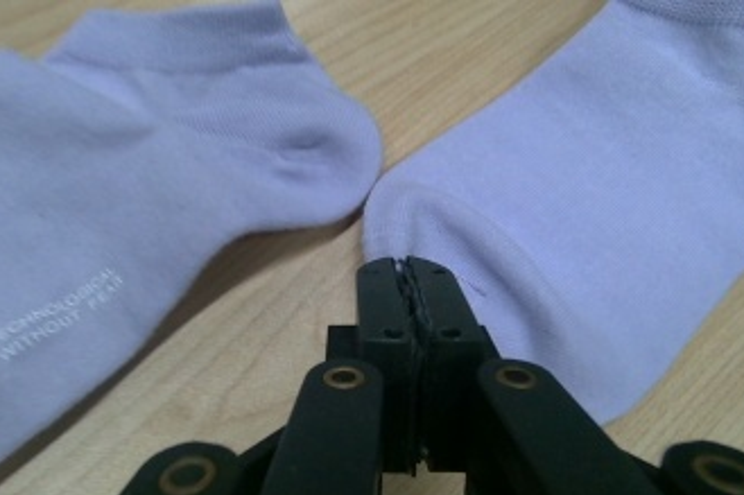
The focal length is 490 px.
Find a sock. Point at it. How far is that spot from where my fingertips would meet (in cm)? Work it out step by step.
Where the fingertips would meet: at (390, 304), depth: about 11.4 cm
Sock: at (600, 200), depth: about 12.9 cm
Ahead = object depth - fingertip depth = 12.9 - 11.4 = 1.5 cm
Right of the fingertips: about 5.7 cm
Down from the fingertips: about -2.6 cm
Straight-line distance = sqrt(ahead^2 + right^2 + down^2) = sqrt(1.5^2 + 5.7^2 + (-2.6)^2) = 6.4 cm
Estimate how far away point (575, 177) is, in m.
0.131
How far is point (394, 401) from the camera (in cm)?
7.4
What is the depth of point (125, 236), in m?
0.116
